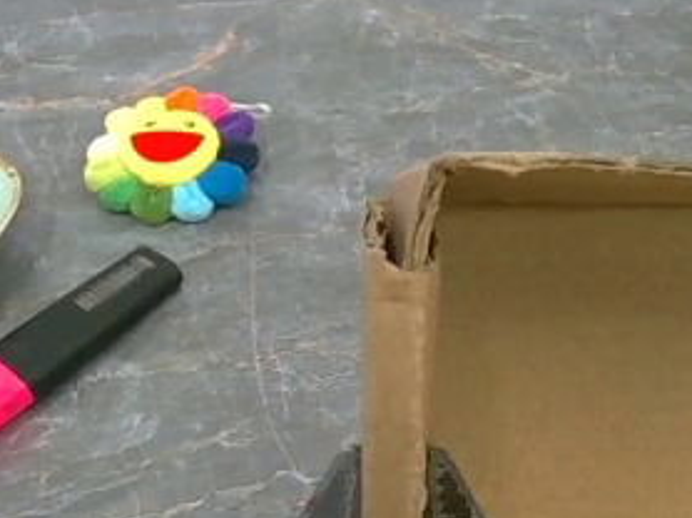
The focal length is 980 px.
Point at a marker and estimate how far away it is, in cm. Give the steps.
Position in the image: (33, 362)
Edges: (25, 323), (67, 379)
Apparent size = sqrt((67 - 25)^2 + (379 - 323)^2) = 70 px
True size: about 2.4 cm
Distance = focal length * true size / apparent size = 980 * 2.4 / 70 = 33.6 cm
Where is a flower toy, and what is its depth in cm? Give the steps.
Position in the image: (173, 158)
Edges: (88, 155), (257, 155)
Apparent size = 257 - 88 = 169 px
True size: about 6.9 cm
Distance = focal length * true size / apparent size = 980 * 6.9 / 169 = 40.0 cm
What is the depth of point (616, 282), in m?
0.161
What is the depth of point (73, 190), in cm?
40.5
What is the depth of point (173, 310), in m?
0.362
